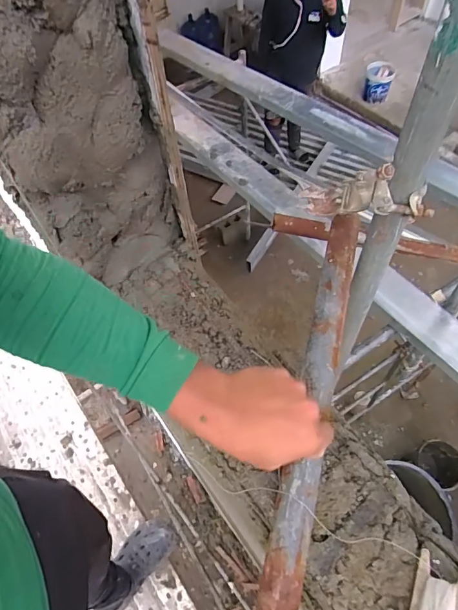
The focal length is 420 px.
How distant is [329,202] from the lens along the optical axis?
0.641 m

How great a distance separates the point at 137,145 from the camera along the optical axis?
0.581 meters

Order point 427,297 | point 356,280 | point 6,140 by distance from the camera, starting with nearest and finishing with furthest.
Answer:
point 6,140
point 356,280
point 427,297

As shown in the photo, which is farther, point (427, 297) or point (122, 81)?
point (427, 297)

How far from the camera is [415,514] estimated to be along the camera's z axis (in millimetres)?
547

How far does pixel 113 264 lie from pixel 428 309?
1.041m

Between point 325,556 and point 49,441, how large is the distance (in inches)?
47.04

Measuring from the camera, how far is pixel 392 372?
1833 mm

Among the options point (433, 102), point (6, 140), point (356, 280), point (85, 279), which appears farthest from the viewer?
point (356, 280)

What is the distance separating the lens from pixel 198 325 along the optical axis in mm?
678

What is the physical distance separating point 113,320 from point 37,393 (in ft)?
4.407

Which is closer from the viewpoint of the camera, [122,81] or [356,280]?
[122,81]

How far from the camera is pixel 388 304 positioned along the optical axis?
1336mm

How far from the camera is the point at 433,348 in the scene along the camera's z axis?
1266 mm

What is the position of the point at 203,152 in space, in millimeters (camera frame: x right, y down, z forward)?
(-111, -664, 1817)

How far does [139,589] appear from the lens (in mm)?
1195

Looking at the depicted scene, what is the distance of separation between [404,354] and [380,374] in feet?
0.498

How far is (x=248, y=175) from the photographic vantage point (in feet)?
5.746

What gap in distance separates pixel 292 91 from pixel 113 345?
192.1 cm

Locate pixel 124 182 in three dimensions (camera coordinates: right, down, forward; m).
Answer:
(-0.157, -0.184, 0.626)

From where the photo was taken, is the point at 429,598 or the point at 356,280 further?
the point at 356,280

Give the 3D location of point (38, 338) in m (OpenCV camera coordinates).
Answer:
(-0.162, 0.028, 0.356)

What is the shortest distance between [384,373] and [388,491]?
1.316 m
